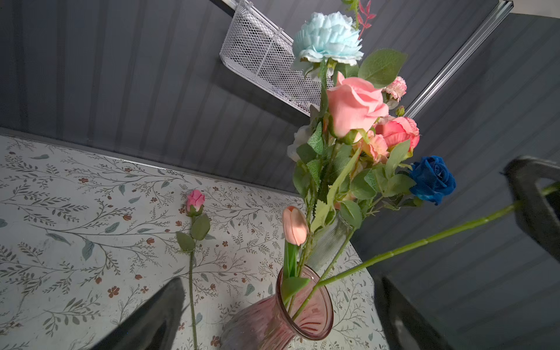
Which is closer: the point at [144, 250], the point at [381, 155]?
(a) the point at [381, 155] (b) the point at [144, 250]
a
Distance from camera: which is greater, the point at [379, 133] or the point at [420, 30]?
(a) the point at [379, 133] (b) the point at [420, 30]
b
At what distance from the camera does the point at [396, 275] appear?
(a) 8.5 cm (b) 37.1 cm (c) 17.7 cm (d) 77.6 cm
d
the depth at the point at [483, 170]?
(a) 37.0 cm (b) 21.4 cm (c) 63.7 cm
c
For the log: distance between the point at [396, 275] and the point at [483, 170]?
(a) 84.8 cm (b) 45.5 cm
b
Estimate depth: the point at [481, 262].
(a) 39.1 cm (b) 16.7 cm (c) 59.9 cm (d) 25.5 cm
c
